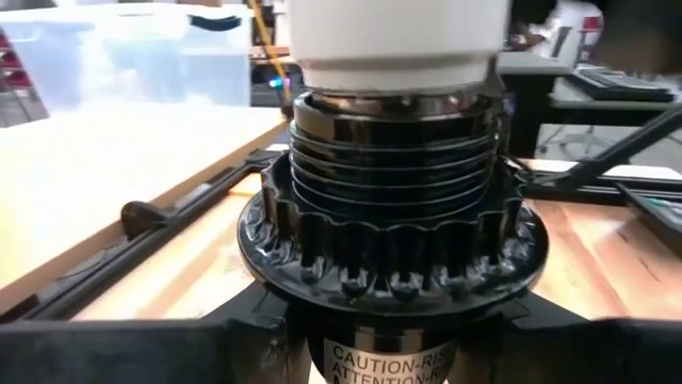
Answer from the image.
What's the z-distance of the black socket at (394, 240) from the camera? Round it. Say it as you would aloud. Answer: Six centimetres
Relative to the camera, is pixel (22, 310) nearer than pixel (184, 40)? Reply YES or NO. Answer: YES
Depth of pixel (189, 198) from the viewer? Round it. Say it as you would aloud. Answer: Forty-five centimetres
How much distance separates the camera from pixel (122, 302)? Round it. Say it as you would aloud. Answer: Thirty centimetres
